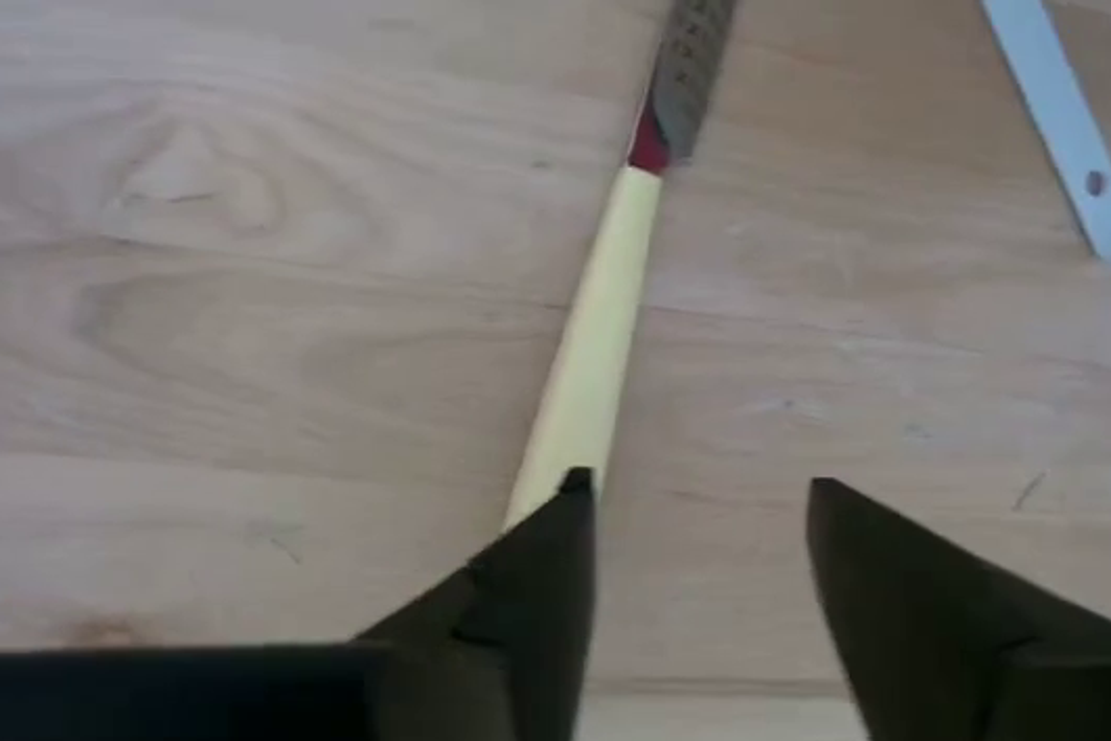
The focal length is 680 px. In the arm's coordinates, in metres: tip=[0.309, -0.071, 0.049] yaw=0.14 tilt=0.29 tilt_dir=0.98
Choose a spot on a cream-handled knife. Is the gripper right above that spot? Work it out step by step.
Cream-handled knife: pixel (578, 407)
Where the gripper would land: (631, 428)
Error right in the picture: about -0.013 m
Error up in the picture: about 0.006 m
Picture right, in the arm's axes = (cos(yaw), sin(yaw)) = (cos(0.14), sin(0.14)) = (0.990, 0.140)
Picture up, in the arm's axes = (-sin(yaw), cos(yaw)) = (-0.140, 0.990)
Move = error right * picture right + error up * picture up = -0.013 * (0.990, 0.140) + 0.006 * (-0.140, 0.990) = (-0.014, 0.004) m
Target = tip + move = (0.309, -0.071) + (-0.014, 0.004) = (0.295, -0.067) m
Distance to move = sqrt((-0.014)^2 + 0.004^2) = 0.015 m
Lined up (within 0.02 m)? 0.015 < 0.02, so yes
